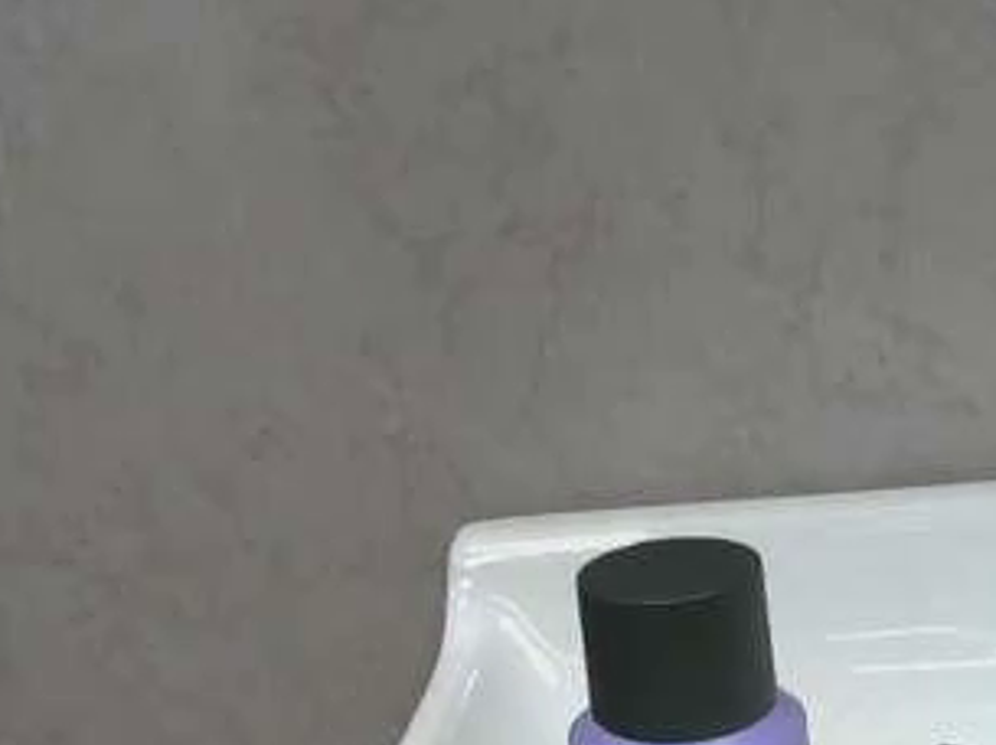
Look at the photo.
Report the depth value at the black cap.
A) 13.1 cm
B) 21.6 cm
B

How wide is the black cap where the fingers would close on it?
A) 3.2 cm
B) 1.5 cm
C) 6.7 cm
A

